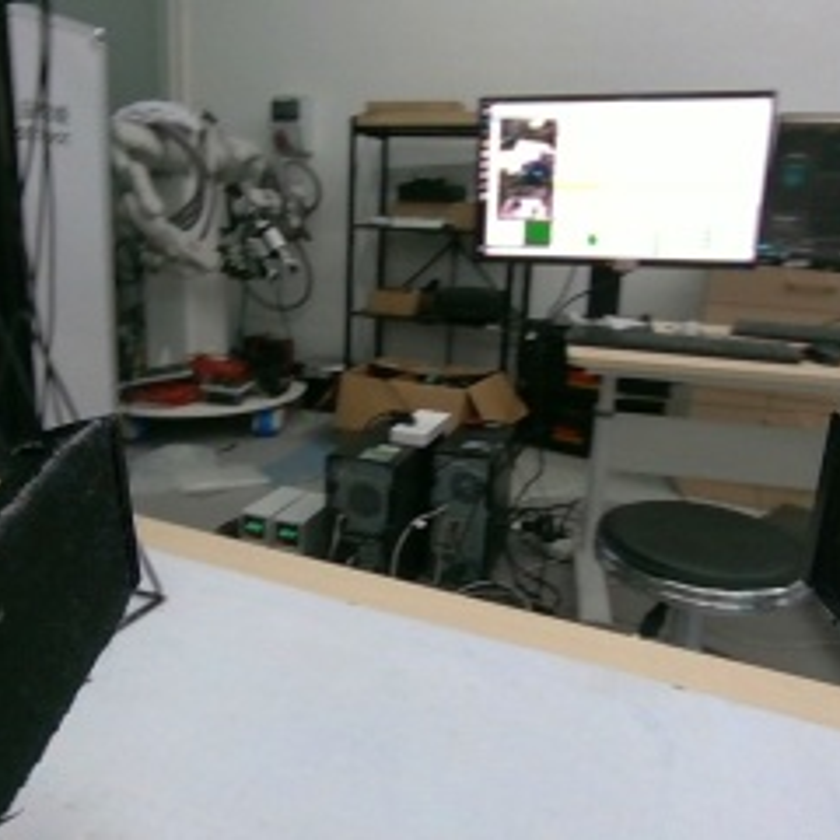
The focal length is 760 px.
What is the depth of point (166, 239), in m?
2.760
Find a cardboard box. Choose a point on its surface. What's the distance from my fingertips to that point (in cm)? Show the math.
Where the fingertips would meet: pixel (449, 476), depth ≈ 11.2 cm
Cardboard box: pixel (386, 386), depth ≈ 275.7 cm
Forward = object depth - fingertip depth = 275.7 - 11.2 = 264.5 cm
Right of the fingertips ≈ -1.2 cm
Down from the fingertips ≈ -12.9 cm
Total distance = √(forward² + right² + down²) = √(264.5² + (-1.2)² + (-12.9)²) = 264.8 cm
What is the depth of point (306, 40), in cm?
338.7
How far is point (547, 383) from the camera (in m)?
2.932
